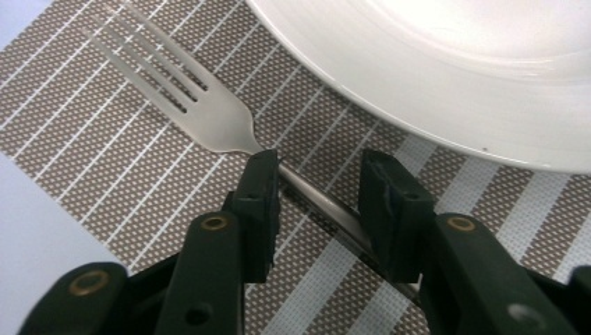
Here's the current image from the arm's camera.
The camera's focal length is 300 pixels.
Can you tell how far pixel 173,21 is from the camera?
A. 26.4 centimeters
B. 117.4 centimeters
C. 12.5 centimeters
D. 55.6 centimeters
C
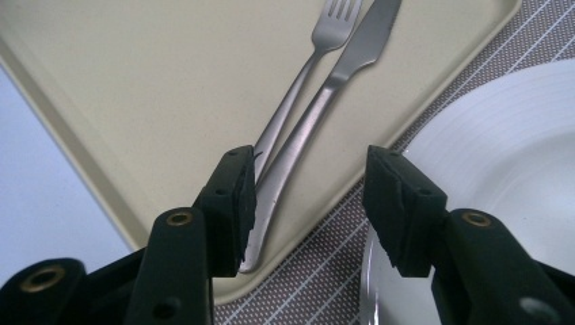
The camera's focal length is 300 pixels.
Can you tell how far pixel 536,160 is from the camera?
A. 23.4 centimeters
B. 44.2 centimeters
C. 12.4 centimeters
C
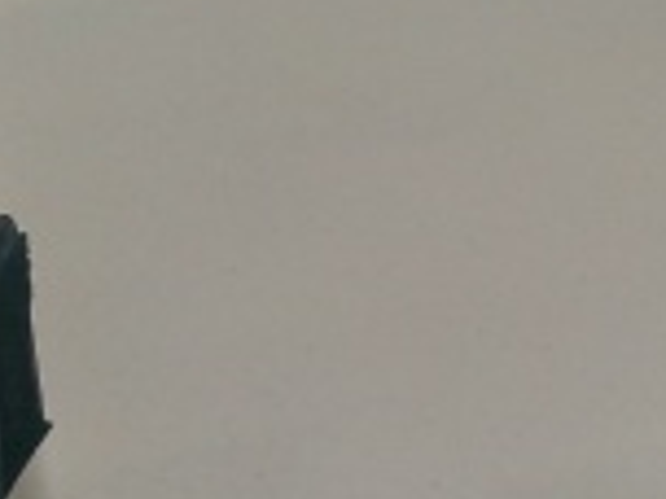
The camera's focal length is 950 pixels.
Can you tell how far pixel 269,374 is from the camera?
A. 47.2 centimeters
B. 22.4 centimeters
B
